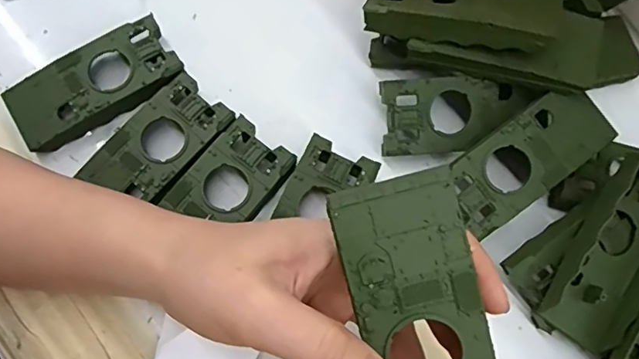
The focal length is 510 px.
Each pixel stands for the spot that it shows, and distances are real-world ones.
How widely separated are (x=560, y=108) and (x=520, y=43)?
0.048 metres

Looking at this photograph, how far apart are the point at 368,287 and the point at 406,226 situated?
26 mm

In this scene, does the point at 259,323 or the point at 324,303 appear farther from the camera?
the point at 324,303

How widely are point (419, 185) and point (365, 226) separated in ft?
0.079

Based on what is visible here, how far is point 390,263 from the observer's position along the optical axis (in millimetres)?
185

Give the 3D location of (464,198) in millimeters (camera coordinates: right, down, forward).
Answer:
(84, 11, 301)

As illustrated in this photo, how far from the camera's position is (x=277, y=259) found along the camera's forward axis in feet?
0.632

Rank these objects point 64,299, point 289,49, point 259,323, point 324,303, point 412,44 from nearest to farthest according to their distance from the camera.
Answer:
point 259,323 → point 324,303 → point 64,299 → point 412,44 → point 289,49

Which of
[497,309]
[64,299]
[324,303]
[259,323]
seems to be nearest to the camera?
[259,323]

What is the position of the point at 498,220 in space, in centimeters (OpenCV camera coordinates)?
(10.4, 2.4, 30.2)

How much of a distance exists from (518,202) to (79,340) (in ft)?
0.851

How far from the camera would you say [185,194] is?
294 millimetres

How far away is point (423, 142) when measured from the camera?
319mm

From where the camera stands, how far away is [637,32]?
367 mm

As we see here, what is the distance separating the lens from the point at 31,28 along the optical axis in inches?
13.30

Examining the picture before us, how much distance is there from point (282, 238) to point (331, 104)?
0.171m

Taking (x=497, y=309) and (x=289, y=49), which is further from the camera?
(x=289, y=49)

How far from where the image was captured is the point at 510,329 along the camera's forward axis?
12.00 inches

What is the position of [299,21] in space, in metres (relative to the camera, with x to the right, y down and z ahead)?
(-0.015, -0.112, 0.370)

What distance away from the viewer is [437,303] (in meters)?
0.185

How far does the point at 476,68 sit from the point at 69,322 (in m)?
0.275

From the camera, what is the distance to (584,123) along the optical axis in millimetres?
310
